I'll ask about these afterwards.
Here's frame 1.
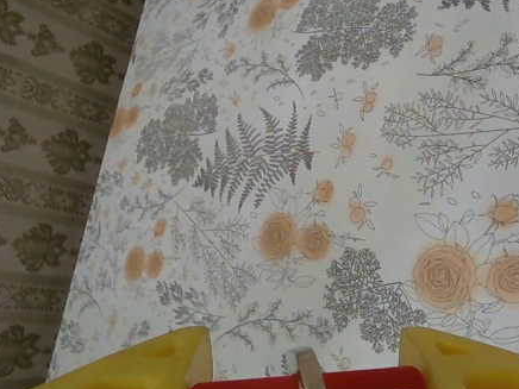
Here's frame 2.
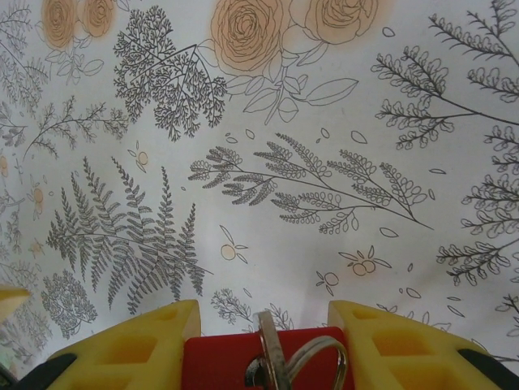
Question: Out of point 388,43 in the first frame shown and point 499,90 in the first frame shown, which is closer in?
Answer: point 499,90 in the first frame shown

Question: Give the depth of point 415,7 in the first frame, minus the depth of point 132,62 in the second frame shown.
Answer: 16.5 cm

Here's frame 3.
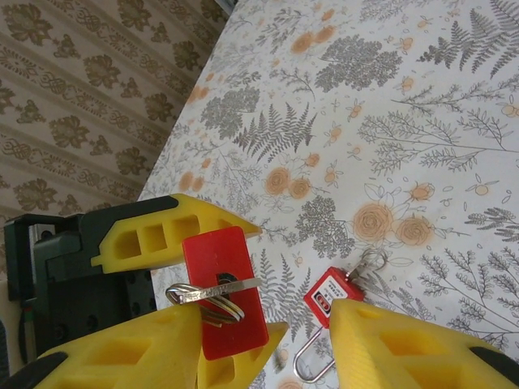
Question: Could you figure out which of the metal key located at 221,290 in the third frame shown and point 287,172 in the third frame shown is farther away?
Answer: point 287,172 in the third frame shown

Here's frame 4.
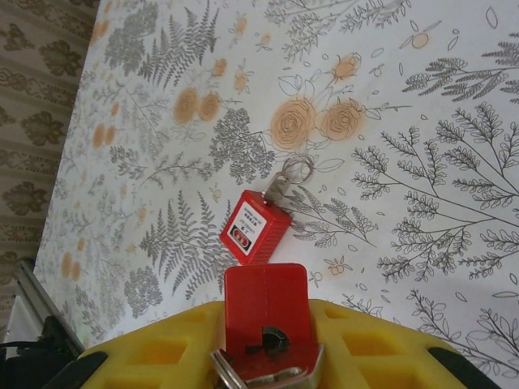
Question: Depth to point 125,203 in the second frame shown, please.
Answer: approx. 19.1 cm

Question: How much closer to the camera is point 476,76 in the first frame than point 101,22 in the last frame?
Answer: 25.9 cm

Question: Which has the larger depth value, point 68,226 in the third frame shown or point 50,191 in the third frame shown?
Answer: point 50,191 in the third frame shown

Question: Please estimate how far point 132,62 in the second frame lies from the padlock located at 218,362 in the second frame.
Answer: approx. 16.1 cm

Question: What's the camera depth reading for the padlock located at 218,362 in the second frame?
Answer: approx. 7.4 cm

